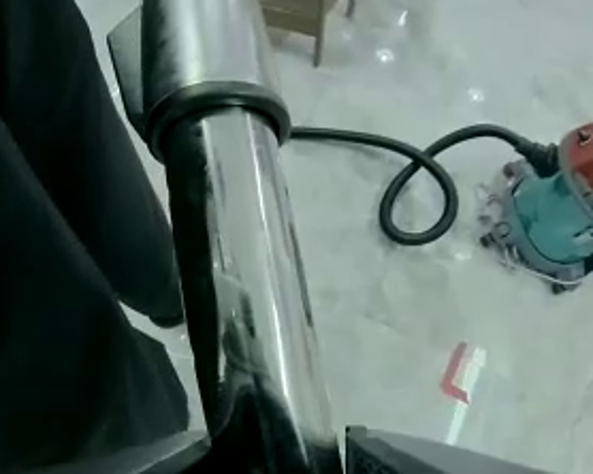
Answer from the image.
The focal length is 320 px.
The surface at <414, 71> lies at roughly 121 centimeters from the camera.
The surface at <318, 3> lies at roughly 96 centimeters from the camera.
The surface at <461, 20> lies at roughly 141 centimeters from the camera.
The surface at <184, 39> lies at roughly 10 centimeters from the camera.
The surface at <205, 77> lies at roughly 10 centimeters from the camera.
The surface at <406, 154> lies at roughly 94 centimeters from the camera.
